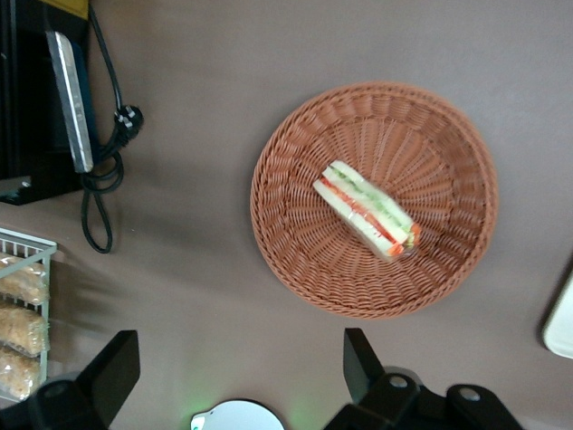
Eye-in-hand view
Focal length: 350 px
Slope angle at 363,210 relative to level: 51 deg
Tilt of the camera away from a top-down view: 17 deg
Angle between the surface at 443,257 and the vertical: 31 deg
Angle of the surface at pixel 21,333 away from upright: 80 deg
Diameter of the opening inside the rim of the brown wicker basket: 0.27 m
